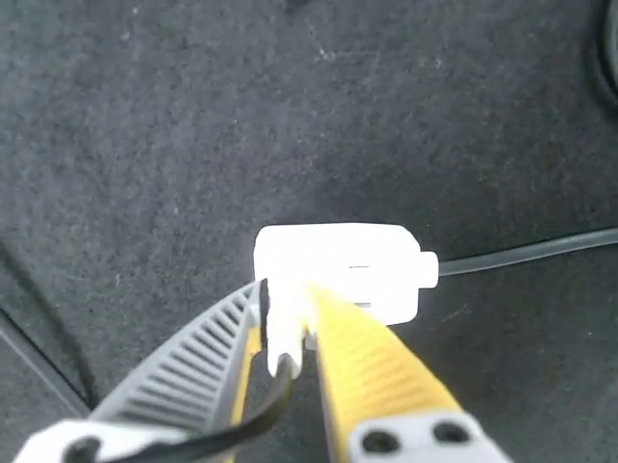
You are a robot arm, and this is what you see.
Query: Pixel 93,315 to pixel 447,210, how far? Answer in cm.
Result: roughly 11.0 centimeters
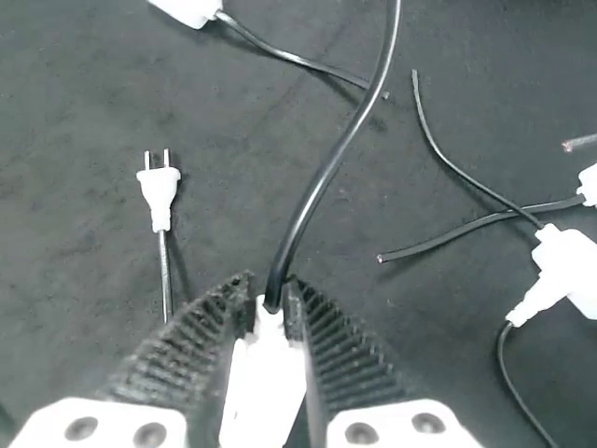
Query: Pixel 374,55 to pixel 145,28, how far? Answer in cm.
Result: roughly 15.7 centimeters
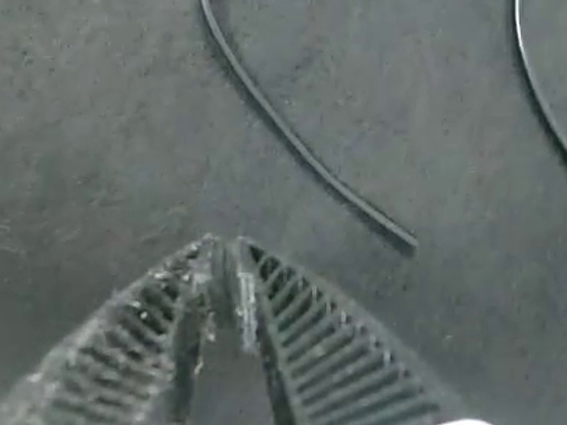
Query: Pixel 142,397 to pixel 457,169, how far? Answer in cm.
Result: roughly 16.1 centimeters
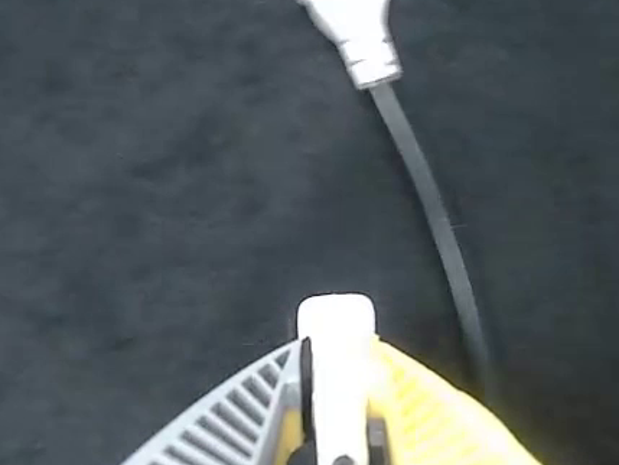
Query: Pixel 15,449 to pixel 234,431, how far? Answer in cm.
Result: roughly 9.9 centimeters
